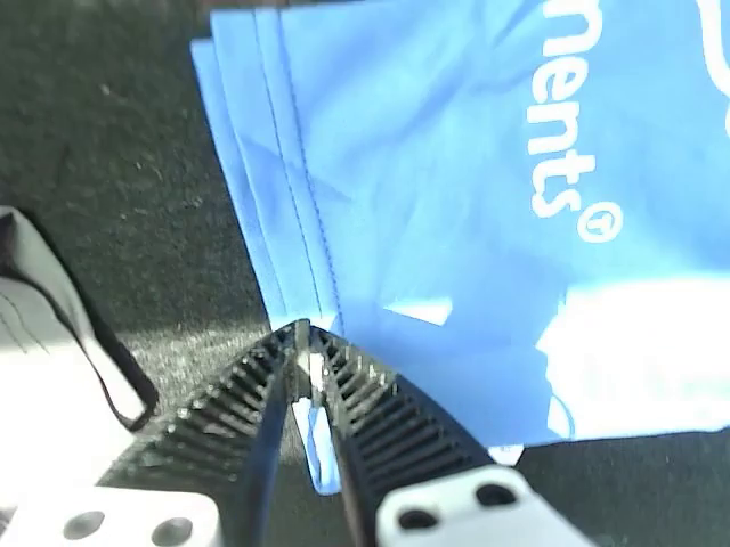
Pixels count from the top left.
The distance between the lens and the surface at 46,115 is 13.7 cm.
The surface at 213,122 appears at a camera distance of 13.6 cm.
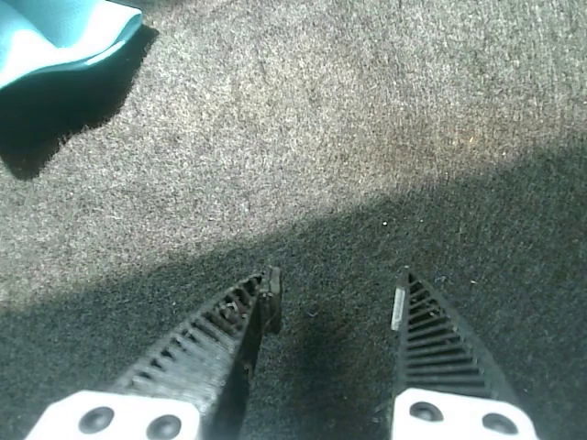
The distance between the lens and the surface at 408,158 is 16.3 cm.
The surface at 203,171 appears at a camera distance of 17.2 cm.
